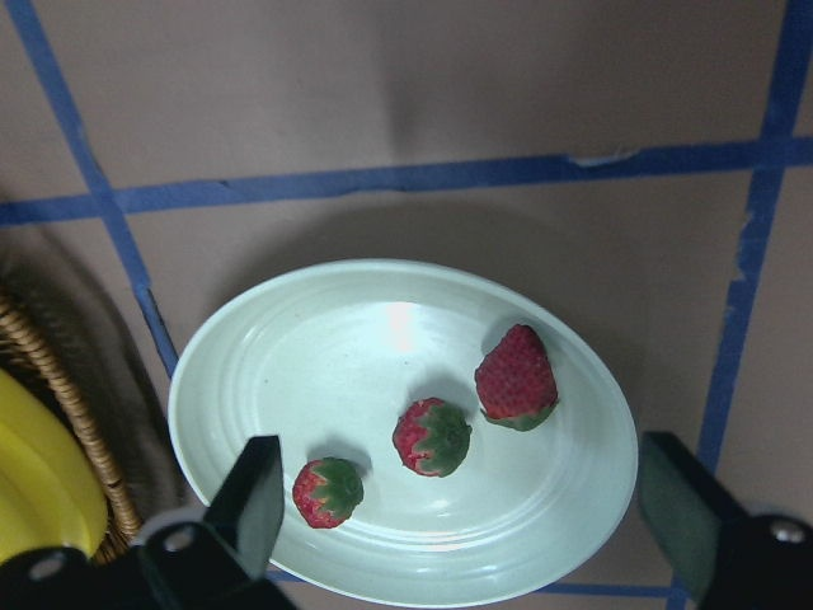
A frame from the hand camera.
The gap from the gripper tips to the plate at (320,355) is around 10 centimeters.
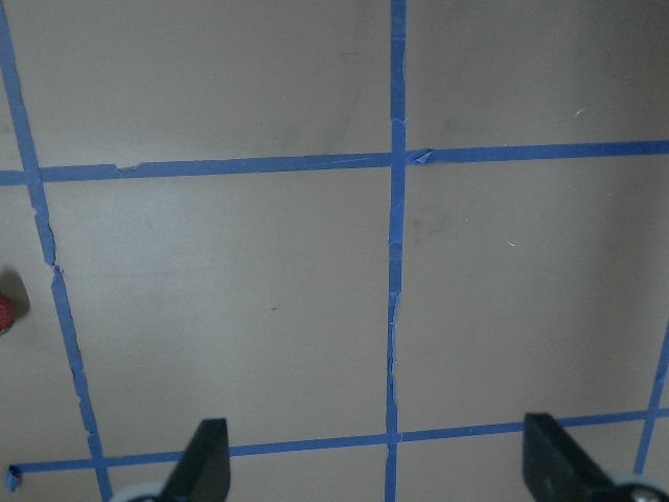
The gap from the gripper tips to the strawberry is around 29 centimeters.
